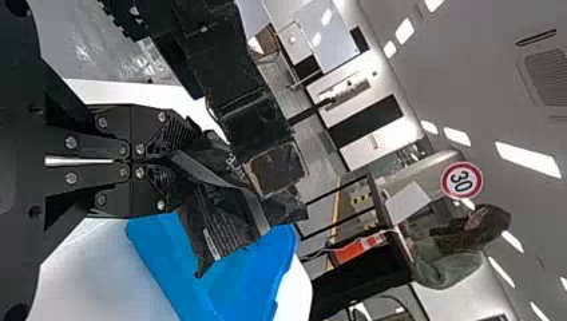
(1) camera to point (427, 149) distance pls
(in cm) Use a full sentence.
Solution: Point (427, 149) has a depth from the camera of 584 centimeters.
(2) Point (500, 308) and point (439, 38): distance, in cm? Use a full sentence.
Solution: The distance of point (500, 308) from point (439, 38) is about 575 centimeters.
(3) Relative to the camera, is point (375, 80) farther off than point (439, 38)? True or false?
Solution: true
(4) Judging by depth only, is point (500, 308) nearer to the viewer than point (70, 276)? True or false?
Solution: false
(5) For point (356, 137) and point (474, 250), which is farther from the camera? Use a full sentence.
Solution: Out of point (356, 137) and point (474, 250), the one further from the camera is point (356, 137).
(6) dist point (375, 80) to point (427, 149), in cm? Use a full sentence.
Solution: The distance of point (375, 80) from point (427, 149) is about 173 centimeters.
